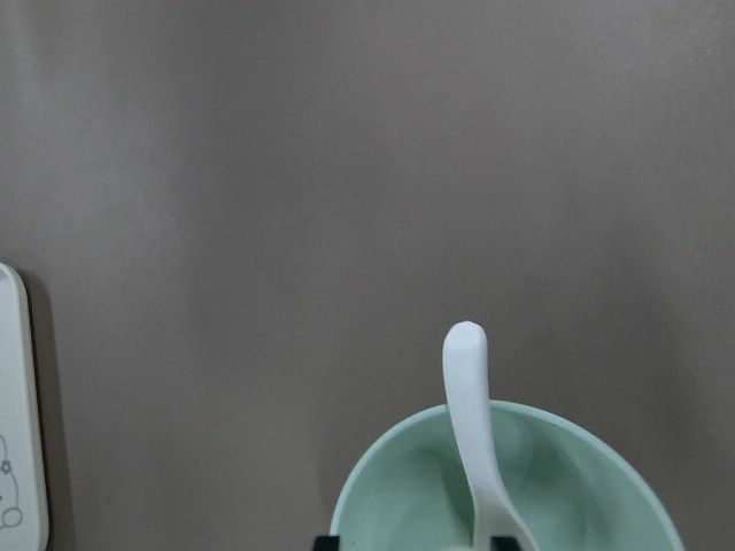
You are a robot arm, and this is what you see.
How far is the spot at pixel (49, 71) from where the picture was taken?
approximately 399 millimetres
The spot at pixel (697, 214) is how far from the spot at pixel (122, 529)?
approximately 359 millimetres
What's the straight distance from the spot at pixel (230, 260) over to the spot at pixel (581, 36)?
approximately 229 millimetres
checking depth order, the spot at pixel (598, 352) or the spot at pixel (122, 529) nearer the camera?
the spot at pixel (598, 352)
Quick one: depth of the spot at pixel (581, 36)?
approximately 269 millimetres
